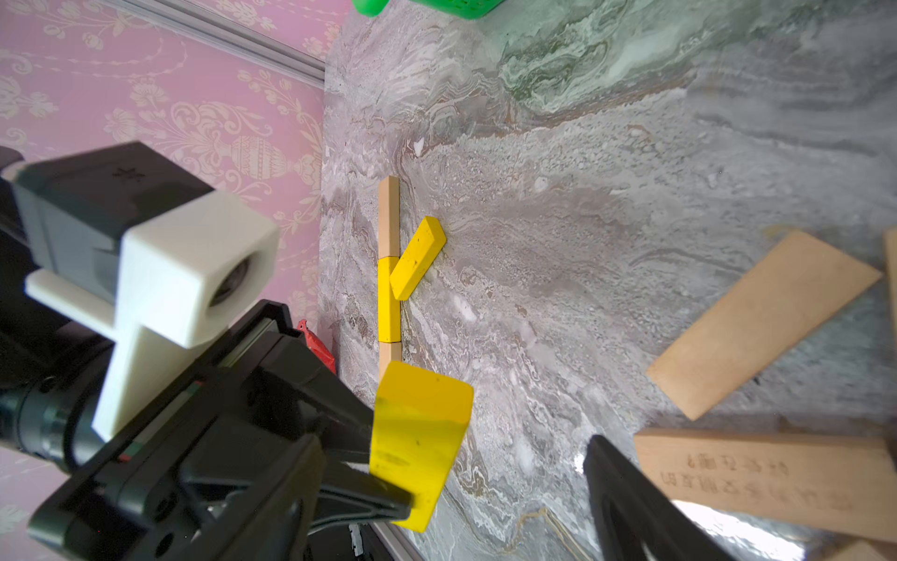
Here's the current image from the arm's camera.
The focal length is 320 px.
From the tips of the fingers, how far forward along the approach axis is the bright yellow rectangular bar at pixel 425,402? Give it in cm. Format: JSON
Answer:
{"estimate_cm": 0.8}
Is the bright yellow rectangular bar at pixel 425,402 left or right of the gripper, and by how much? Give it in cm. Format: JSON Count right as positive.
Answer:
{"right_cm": -0.8}
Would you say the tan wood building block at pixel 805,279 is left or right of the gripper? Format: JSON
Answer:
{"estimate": "right"}
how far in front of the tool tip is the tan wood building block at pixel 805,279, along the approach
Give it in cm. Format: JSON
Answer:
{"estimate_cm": 3.4}
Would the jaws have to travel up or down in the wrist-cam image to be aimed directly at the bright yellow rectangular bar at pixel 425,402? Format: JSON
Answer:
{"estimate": "up"}
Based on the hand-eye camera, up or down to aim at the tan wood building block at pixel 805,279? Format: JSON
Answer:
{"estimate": "up"}
